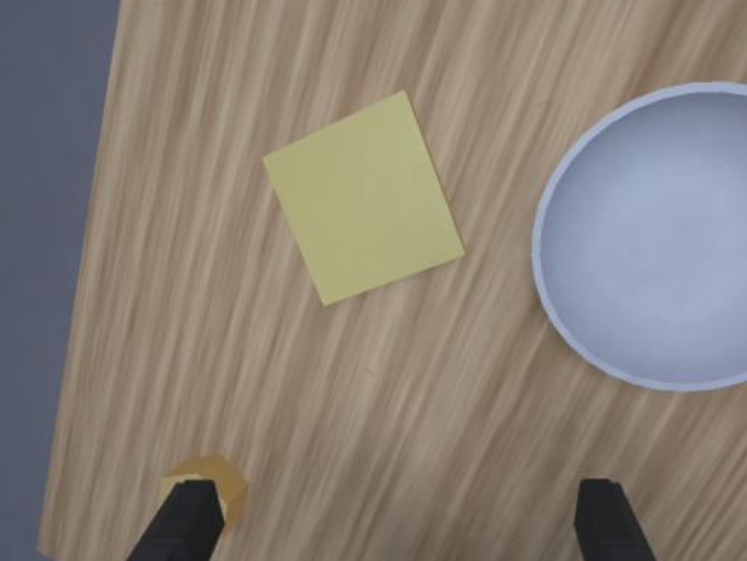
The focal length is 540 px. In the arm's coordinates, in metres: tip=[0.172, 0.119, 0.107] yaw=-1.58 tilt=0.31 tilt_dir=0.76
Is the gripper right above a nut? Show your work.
Nut: at (224, 479)
Spot straight below the gripper: (471, 354)
Gap right in the picture ≈ -0.127 m
Gap up in the picture ≈ -0.073 m
Picture right, in the arm's axes = (cos(yaw), sin(yaw)) = (cos(-1.58), sin(-1.58)) = (-0.009, -1.000)
Picture up, in the arm's axes = (-sin(yaw), cos(yaw)) = (1.000, -0.009)
Move = gap right × picture right + gap up × picture up = -0.127 × (-0.009, -1.000) + (-0.073) × (1.000, -0.009) = (-0.072, 0.128) m
Goal = tip + move = (0.172, 0.119) + (-0.072, 0.128) = (0.100, 0.247) m
Distance to move = √((-0.072)² + 0.128²) = 0.147 m
Lined up (within 0.02 m)? 0.147 ≥ 0.02, so no
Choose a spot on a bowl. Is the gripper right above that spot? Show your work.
Bowl: at (698, 237)
Spot straight below the gripper: (471, 354)
Gap right in the picture ≈ 0.087 m
Gap up in the picture ≈ 0.055 m
Picture right, in the arm's axes = (cos(yaw), sin(yaw)) = (cos(-1.58), sin(-1.58)) = (-0.009, -1.000)
Picture up, in the arm's axes = (-sin(yaw), cos(yaw)) = (1.000, -0.009)
Move = gap right × picture right + gap up × picture up = 0.087 × (-0.009, -1.000) + 0.055 × (1.000, -0.009) = (0.054, -0.087) m
Goal = tip + move = (0.172, 0.119) + (0.054, -0.087) = (0.226, 0.032) m
Distance to move = √(0.054² + (-0.087)²) = 0.102 m
Lined up (within 0.02 m)? 0.102 ≥ 0.02, so no
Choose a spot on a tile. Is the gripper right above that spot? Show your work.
Tile: at (366, 200)
Spot straight below the gripper: (471, 354)
Gap right in the picture ≈ -0.046 m
Gap up in the picture ≈ 0.069 m
Picture right, in the arm's axes = (cos(yaw), sin(yaw)) = (cos(-1.58), sin(-1.58)) = (-0.009, -1.000)
Picture up, in the arm's axes = (-sin(yaw), cos(yaw)) = (1.000, -0.009)
Move = gap right × picture right + gap up × picture up = -0.046 × (-0.009, -1.000) + 0.069 × (1.000, -0.009) = (0.069, 0.045) m
Goal = tip + move = (0.172, 0.119) + (0.069, 0.045) = (0.241, 0.164) m
Distance to move = √(0.069² + 0.045²) = 0.082 m
Lined up (within 0.02 m)? 0.082 ≥ 0.02, so no
